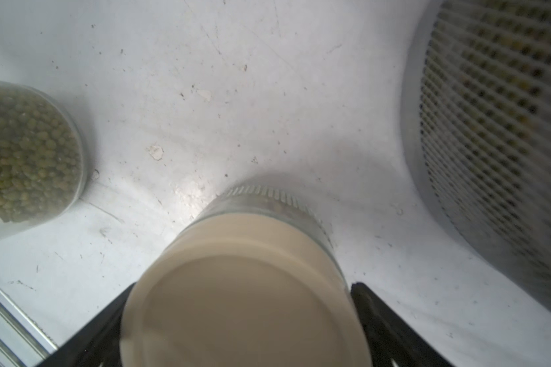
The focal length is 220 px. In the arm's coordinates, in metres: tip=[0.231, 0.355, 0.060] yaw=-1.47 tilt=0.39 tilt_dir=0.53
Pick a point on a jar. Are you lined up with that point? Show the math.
Jar: at (12, 146)
Where the gripper would land: (262, 248)
Offset right in the image ≈ -0.121 m
Offset up in the image ≈ 0.059 m
Image right, in the arm's axes = (cos(yaw), sin(yaw)) = (cos(-1.47), sin(-1.47)) = (0.101, -0.995)
Image up, in the arm's axes = (-sin(yaw), cos(yaw)) = (0.995, 0.101)
Move = offset right × image right + offset up × image up = -0.121 × (0.101, -0.995) + 0.059 × (0.995, 0.101) = (0.046, 0.126) m
Target = tip + move = (0.231, 0.355) + (0.046, 0.126) = (0.277, 0.481) m
Distance to move = √(0.046² + 0.126²) = 0.134 m
Lined up (within 0.02 m)? 0.134 ≥ 0.02, so no
